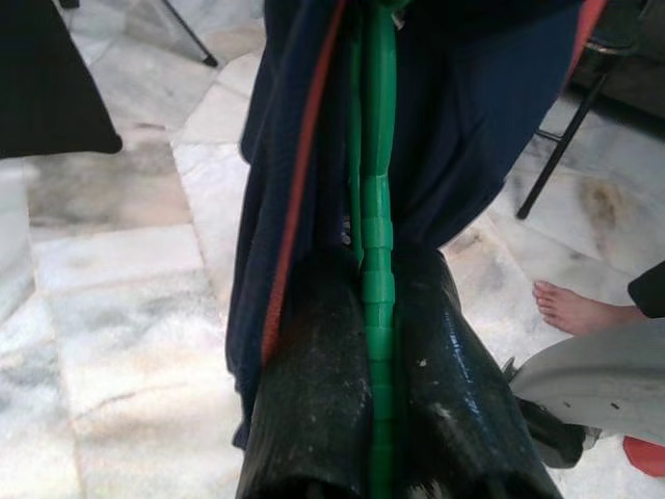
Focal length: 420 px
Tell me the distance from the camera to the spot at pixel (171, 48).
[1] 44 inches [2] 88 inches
1
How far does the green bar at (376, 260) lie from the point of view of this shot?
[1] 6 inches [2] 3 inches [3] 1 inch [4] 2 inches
2
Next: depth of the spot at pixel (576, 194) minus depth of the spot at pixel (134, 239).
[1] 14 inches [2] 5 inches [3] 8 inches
3
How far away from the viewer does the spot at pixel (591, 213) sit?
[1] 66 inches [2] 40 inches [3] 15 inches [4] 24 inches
2
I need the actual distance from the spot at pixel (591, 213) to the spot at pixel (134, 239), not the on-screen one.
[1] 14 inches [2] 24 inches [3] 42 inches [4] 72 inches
3
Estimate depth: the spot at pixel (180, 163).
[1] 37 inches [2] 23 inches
1
